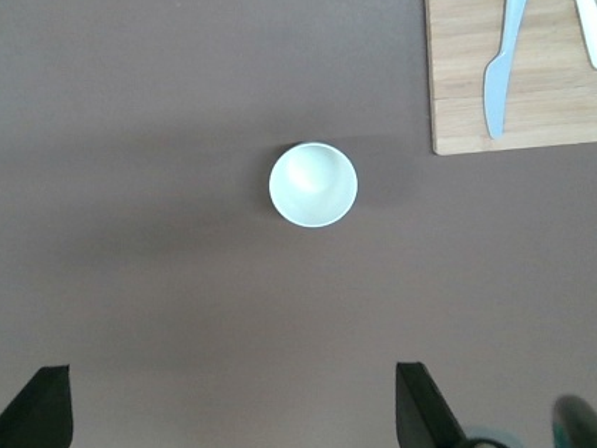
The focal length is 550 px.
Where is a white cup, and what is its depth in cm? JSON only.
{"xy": [312, 180], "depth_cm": 52.8}
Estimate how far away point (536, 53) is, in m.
0.52
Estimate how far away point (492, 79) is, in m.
0.52
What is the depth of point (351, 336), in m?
0.60
